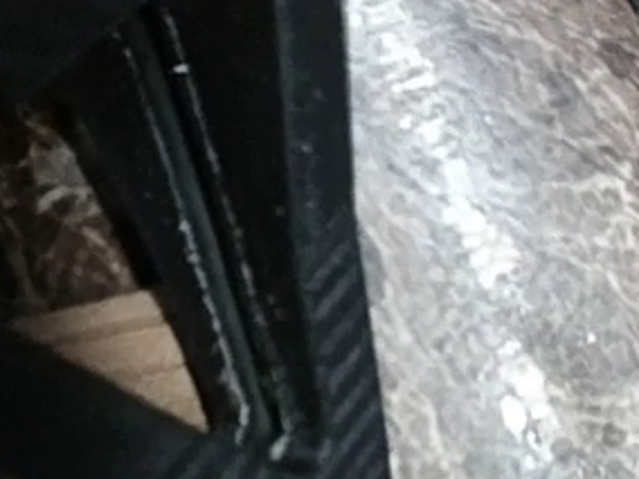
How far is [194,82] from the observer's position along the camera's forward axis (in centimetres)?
6.8

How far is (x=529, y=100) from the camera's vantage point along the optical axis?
10.4cm

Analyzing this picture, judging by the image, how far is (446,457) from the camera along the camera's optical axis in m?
0.10

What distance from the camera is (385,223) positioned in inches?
3.95

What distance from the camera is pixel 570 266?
0.10 metres

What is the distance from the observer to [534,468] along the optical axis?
98 millimetres

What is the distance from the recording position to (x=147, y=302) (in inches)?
3.70

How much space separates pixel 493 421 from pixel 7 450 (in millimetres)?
68

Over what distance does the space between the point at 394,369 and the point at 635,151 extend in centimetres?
4.7

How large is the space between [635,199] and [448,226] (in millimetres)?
28

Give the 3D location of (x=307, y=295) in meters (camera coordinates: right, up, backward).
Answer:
(-0.001, -0.005, -0.069)

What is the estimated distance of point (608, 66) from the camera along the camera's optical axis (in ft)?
0.35

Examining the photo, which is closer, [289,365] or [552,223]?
[289,365]

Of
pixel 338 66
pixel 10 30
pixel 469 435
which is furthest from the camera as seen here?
pixel 469 435

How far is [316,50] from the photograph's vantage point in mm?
64

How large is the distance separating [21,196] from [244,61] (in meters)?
0.05

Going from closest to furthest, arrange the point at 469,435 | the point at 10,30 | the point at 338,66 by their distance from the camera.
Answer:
1. the point at 10,30
2. the point at 338,66
3. the point at 469,435

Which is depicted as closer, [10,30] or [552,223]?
[10,30]

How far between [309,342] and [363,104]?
0.04m

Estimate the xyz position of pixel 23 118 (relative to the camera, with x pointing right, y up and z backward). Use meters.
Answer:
(-0.040, 0.017, -0.099)

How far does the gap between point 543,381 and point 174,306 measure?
0.162ft

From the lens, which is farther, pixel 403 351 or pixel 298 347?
pixel 403 351

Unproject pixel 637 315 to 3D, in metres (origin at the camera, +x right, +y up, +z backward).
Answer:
(0.044, -0.009, -0.101)
